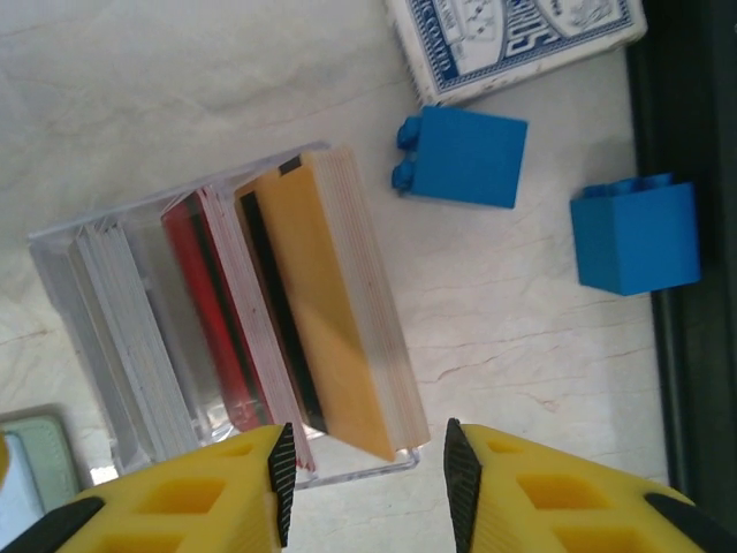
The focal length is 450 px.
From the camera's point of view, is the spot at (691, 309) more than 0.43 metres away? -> no
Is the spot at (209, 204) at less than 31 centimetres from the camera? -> yes
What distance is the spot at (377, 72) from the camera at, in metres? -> Around 0.185 metres.
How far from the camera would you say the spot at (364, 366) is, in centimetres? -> I'd estimate 12.2 centimetres.
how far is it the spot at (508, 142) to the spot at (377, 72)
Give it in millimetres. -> 63 millimetres or so.
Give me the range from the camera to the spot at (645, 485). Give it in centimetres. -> Estimated at 6.4 centimetres.
